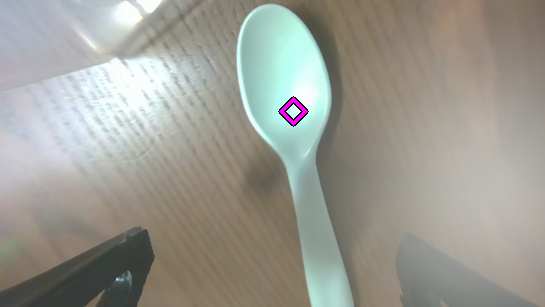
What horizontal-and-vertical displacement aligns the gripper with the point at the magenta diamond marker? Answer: Right: 0.3 inches / up: 1.6 inches
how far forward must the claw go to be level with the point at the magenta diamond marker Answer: About 1.2 inches
